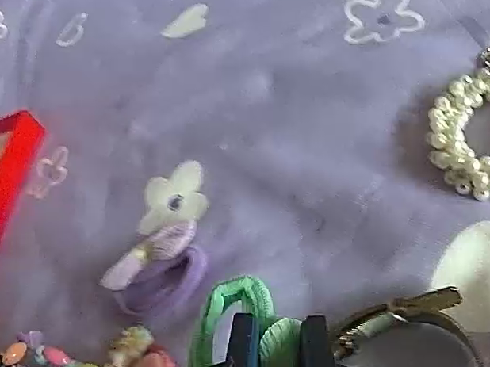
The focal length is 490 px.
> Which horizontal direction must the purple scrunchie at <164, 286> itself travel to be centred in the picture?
right
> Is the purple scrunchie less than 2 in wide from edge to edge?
Yes
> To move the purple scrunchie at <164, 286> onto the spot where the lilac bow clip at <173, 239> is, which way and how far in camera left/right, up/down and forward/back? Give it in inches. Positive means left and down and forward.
-0.1, -0.8, 0.1
